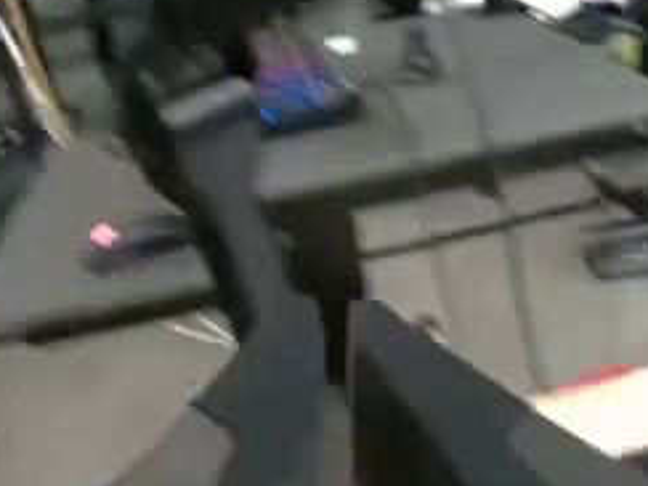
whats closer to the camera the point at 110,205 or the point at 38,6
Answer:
The point at 110,205
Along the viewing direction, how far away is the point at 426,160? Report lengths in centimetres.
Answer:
86.2 centimetres
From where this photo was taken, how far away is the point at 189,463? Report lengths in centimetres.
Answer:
6.6 centimetres
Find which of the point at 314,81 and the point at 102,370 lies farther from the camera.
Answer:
The point at 102,370
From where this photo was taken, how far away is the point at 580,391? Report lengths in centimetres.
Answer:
83.3 centimetres
